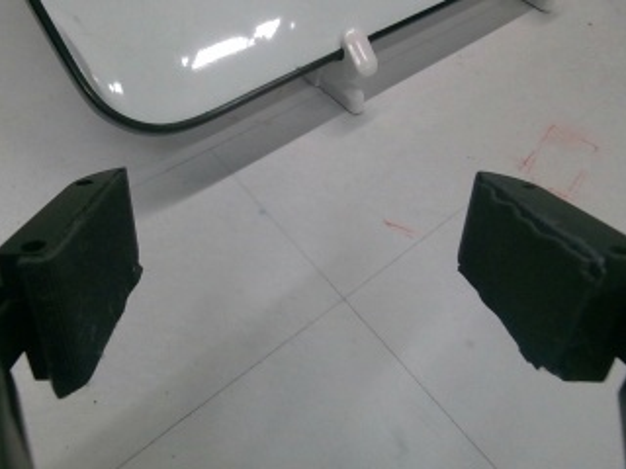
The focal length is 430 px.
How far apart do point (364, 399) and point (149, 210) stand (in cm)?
11.2

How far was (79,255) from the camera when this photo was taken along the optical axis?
7.2 cm

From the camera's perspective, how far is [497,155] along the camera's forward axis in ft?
0.706

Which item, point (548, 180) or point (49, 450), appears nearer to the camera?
point (49, 450)

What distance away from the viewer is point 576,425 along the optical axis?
150 mm

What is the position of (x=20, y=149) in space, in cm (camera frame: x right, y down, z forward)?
(-13.4, -3.9, 18.2)

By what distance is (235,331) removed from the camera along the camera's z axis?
15.0 centimetres

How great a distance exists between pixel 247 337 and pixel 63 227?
89mm

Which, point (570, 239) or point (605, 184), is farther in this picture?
point (605, 184)

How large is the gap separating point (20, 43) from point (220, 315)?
7.80 inches

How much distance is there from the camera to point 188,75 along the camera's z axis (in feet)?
0.521

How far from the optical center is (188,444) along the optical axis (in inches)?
5.06

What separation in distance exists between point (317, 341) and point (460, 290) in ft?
0.201

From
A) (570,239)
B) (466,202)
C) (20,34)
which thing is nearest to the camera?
(570,239)

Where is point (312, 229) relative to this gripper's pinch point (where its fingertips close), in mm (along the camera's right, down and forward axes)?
(5, 3, 70)

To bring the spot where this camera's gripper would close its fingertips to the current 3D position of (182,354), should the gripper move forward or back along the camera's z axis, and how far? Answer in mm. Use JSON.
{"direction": "forward", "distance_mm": 36}

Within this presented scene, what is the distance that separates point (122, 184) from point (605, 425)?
17.0 centimetres

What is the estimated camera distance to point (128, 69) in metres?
0.148

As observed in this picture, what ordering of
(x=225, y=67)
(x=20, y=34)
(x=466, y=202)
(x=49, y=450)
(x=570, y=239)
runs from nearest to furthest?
(x=570, y=239), (x=49, y=450), (x=225, y=67), (x=466, y=202), (x=20, y=34)

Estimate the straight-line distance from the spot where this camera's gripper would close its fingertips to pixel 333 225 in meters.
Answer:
0.074

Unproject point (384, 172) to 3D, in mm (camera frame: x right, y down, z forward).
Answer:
(32, -28, 200)

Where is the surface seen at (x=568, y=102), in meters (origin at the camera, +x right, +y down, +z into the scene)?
(0.138, -0.072, 0.244)

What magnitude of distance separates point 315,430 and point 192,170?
0.387 feet

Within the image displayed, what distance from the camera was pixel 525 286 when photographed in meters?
0.086

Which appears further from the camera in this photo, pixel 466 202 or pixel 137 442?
pixel 466 202

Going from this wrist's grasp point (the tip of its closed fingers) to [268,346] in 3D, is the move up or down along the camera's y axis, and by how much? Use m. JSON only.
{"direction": "down", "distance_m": 0.044}

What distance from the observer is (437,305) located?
16.7 cm
